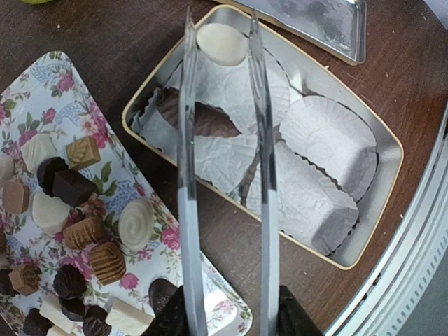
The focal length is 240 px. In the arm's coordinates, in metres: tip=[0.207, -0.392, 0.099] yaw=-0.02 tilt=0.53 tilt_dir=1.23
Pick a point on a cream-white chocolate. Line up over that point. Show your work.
Cream-white chocolate: pixel (223, 43)
Where the gripper would land: (212, 250)
Offset right in the image ≈ -0.004 m
Offset up in the image ≈ 0.126 m
Image right, in the arm's axes = (cos(yaw), sin(yaw)) = (cos(-0.02), sin(-0.02)) = (1.000, -0.020)
Image up, in the arm's axes = (-sin(yaw), cos(yaw)) = (0.020, 1.000)
Move = offset right × image right + offset up × image up = -0.004 × (1.000, -0.020) + 0.126 × (0.020, 1.000) = (-0.001, 0.126) m
Target = tip + move = (0.207, -0.392) + (-0.001, 0.126) = (0.206, -0.266) m
Length of the move = √((-0.001)² + 0.126²) = 0.126 m
Lined up before the move (within 0.02 m)? 0.126 ≥ 0.02, so no
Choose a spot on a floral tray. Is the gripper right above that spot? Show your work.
Floral tray: pixel (42, 77)
Where the gripper would land: (212, 250)
Offset right in the image ≈ -0.159 m
Offset up in the image ≈ 0.143 m
Image right, in the arm's axes = (cos(yaw), sin(yaw)) = (cos(-0.02), sin(-0.02)) = (1.000, -0.020)
Image up, in the arm's axes = (-sin(yaw), cos(yaw)) = (0.020, 1.000)
Move = offset right × image right + offset up × image up = -0.159 × (1.000, -0.020) + 0.143 × (0.020, 1.000) = (-0.156, 0.146) m
Target = tip + move = (0.207, -0.392) + (-0.156, 0.146) = (0.051, -0.246) m
Length of the move = √((-0.156)² + 0.146²) = 0.214 m
Lined up (within 0.02 m)? 0.214 ≥ 0.02, so no
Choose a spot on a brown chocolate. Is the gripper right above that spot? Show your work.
Brown chocolate: pixel (85, 233)
Where the gripper would land: (212, 250)
Offset right in the image ≈ -0.093 m
Offset up in the image ≈ 0.015 m
Image right, in the arm's axes = (cos(yaw), sin(yaw)) = (cos(-0.02), sin(-0.02)) = (1.000, -0.020)
Image up, in the arm's axes = (-sin(yaw), cos(yaw)) = (0.020, 1.000)
Move = offset right × image right + offset up × image up = -0.093 × (1.000, -0.020) + 0.015 × (0.020, 1.000) = (-0.093, 0.017) m
Target = tip + move = (0.207, -0.392) + (-0.093, 0.017) = (0.114, -0.375) m
Length of the move = √((-0.093)² + 0.017²) = 0.095 m
Lined up (within 0.02 m)? 0.095 ≥ 0.02, so no
